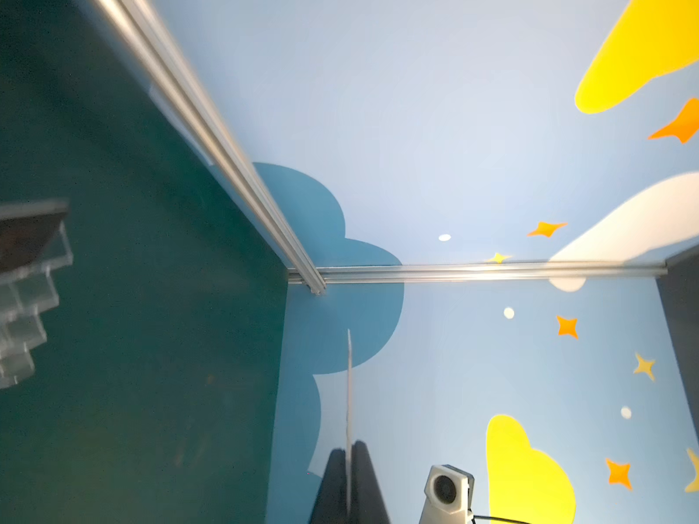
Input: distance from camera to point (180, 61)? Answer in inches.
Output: Looks like 11.5 in.
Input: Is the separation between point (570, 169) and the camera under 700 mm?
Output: Yes
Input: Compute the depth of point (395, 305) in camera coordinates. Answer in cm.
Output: 74.3 cm.
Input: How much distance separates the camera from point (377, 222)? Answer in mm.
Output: Close to 582 mm.
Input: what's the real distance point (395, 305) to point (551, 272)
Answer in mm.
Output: 385 mm or so.
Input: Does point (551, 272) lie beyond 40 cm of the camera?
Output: Yes
